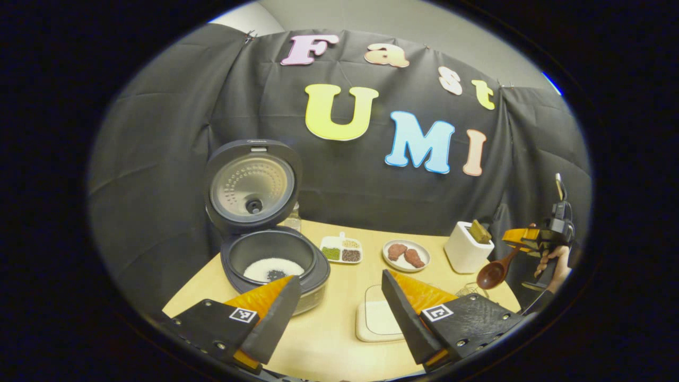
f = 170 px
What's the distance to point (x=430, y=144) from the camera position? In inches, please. 29.9 inches
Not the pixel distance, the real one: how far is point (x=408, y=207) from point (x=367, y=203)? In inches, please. 9.2 inches
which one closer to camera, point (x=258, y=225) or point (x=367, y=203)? point (x=258, y=225)
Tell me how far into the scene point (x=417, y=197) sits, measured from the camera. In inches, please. 34.1 inches
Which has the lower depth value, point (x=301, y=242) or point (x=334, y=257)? point (x=301, y=242)
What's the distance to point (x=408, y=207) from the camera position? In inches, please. 34.9 inches
